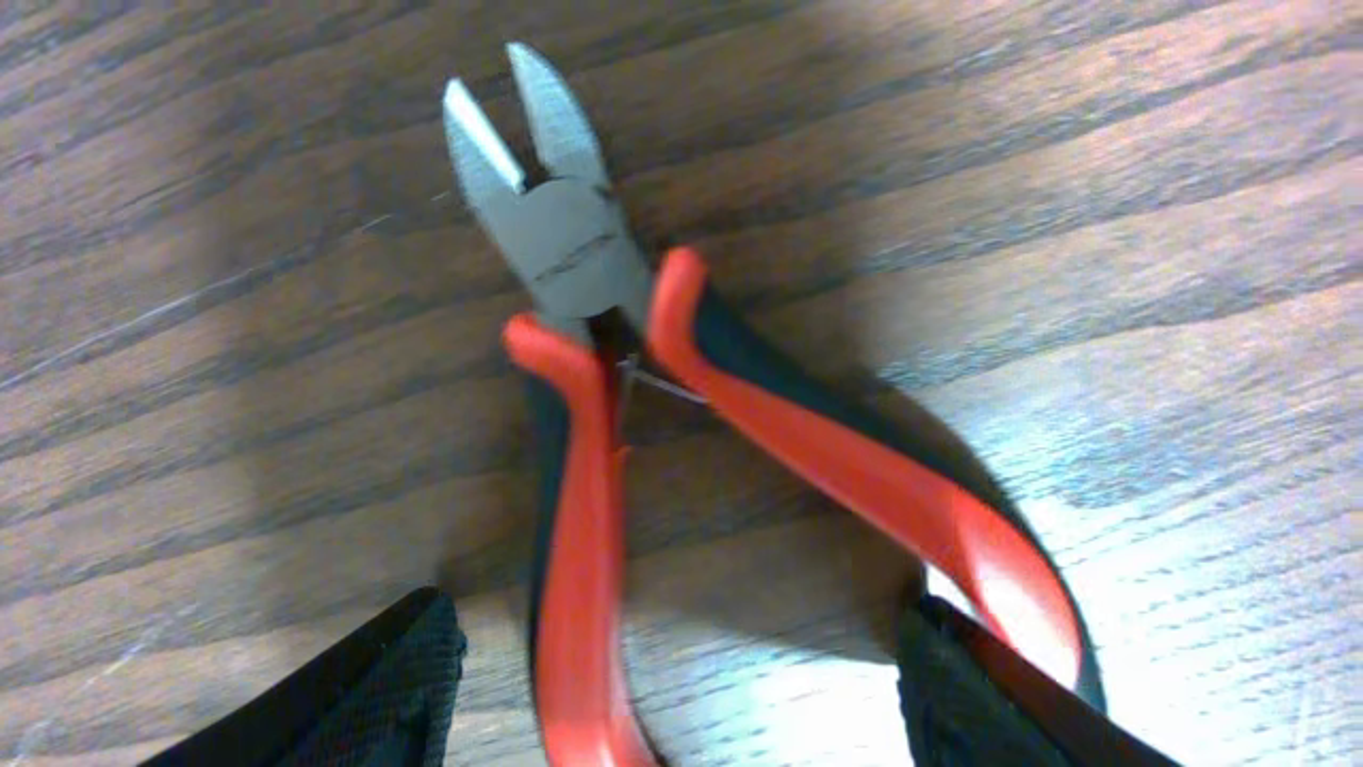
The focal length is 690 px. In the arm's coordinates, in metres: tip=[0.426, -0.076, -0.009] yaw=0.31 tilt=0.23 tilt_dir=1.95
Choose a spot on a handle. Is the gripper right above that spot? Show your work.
Handle: pixel (593, 736)
Where the gripper would land: (680, 622)
Offset right in the image ≈ -0.010 m
Offset up in the image ≈ -0.009 m
Image right, in the arm's axes = (cos(yaw), sin(yaw)) = (cos(0.31), sin(0.31)) = (0.952, 0.305)
Image up, in the arm's axes = (-sin(yaw), cos(yaw)) = (-0.305, 0.952)
Move = offset right × image right + offset up × image up = -0.010 × (0.952, 0.305) + (-0.009) × (-0.305, 0.952) = (-0.007, -0.012) m
Target = tip + move = (0.426, -0.076) + (-0.007, -0.012) = (0.419, -0.088) m
Distance to move = √((-0.007)² + (-0.012)²) = 0.014 m
Lined up (within 0.02 m)? 0.014 < 0.02, so yes
